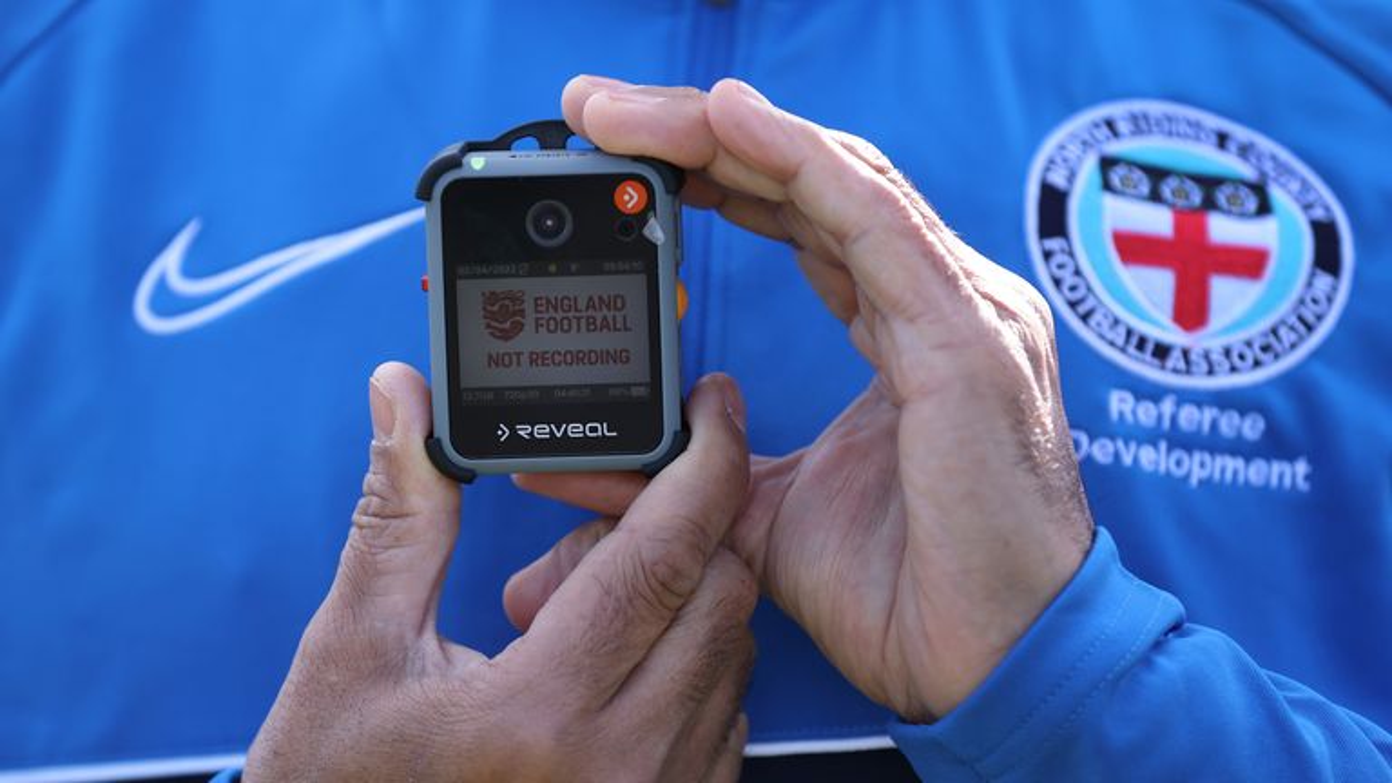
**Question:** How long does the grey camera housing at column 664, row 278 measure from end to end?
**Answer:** 8.6cm

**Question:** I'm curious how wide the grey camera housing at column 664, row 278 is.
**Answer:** 6.1cm

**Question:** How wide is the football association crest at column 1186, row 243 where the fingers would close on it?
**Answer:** 9.8cm

